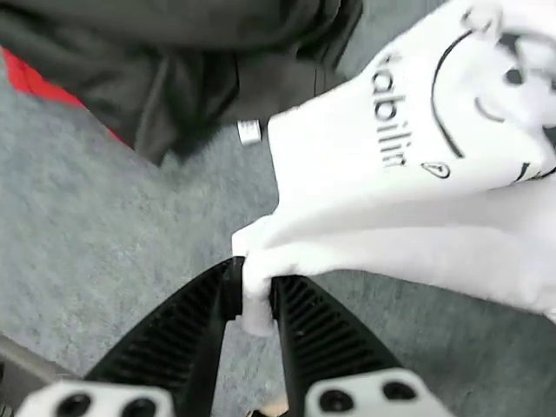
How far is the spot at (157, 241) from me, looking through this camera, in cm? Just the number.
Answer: 29.3
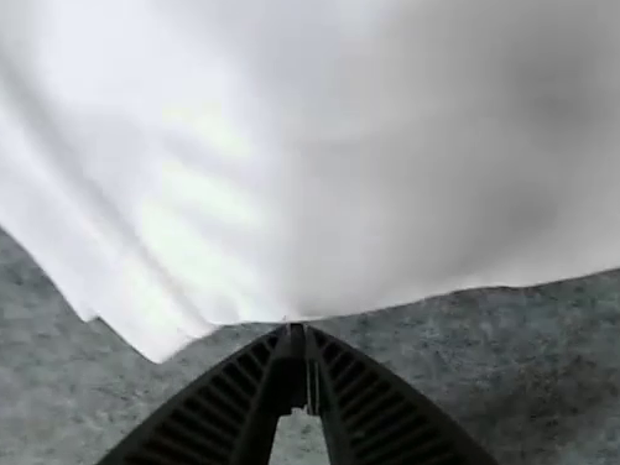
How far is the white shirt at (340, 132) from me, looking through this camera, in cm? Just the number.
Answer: 12.2
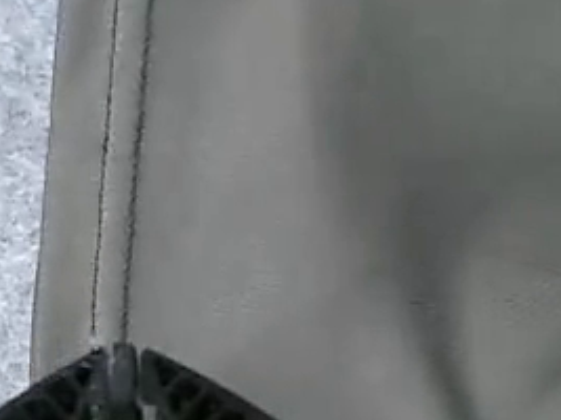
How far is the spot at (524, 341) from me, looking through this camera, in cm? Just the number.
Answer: 20.4
